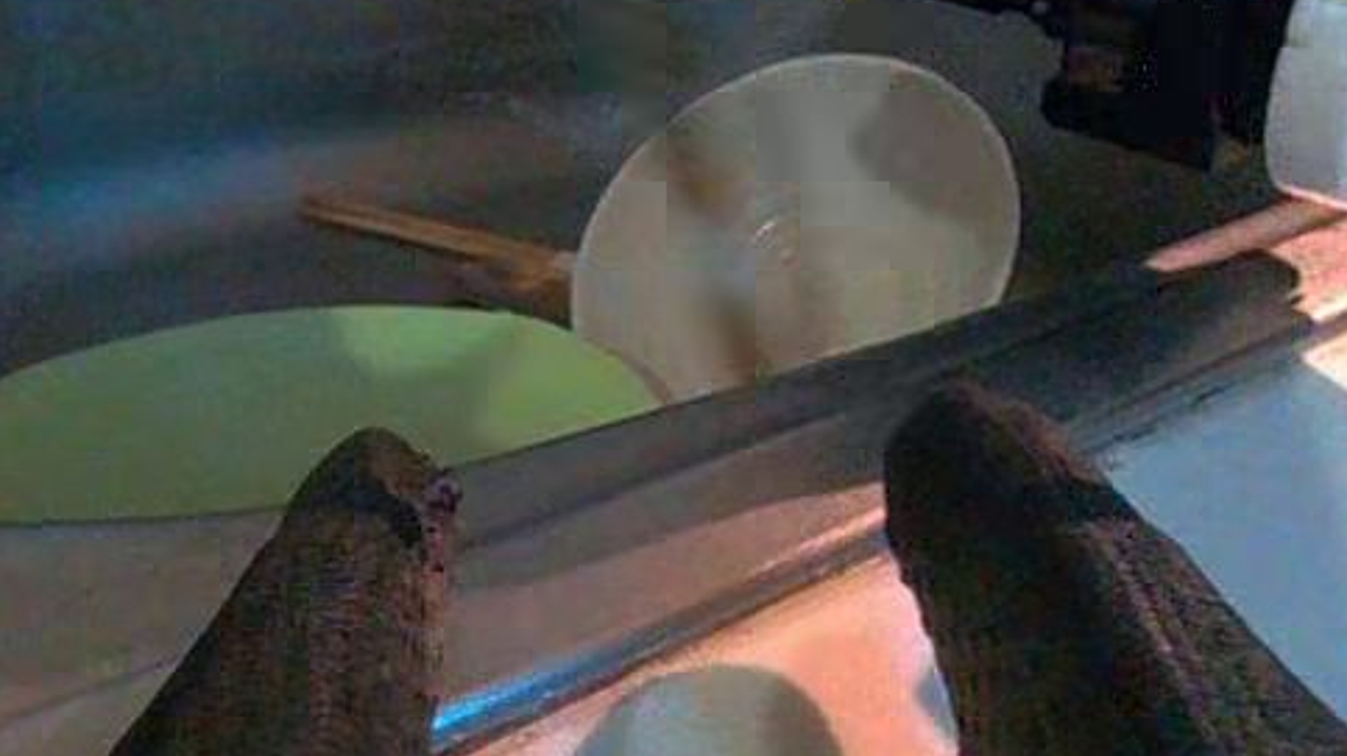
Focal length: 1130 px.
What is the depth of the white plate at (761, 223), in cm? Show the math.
Actual size ≈ 15.8 cm
Edges: (572, 283), (1006, 147)
Apparent size = √((1006 - 572)² + (283 - 147)²) = 455 px
Distance from the camera = focal length × actual size / apparent size = 1130 × 15.8 / 455 = 39.2 cm
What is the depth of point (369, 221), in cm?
46.0
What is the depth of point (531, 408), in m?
0.39
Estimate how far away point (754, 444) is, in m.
0.14
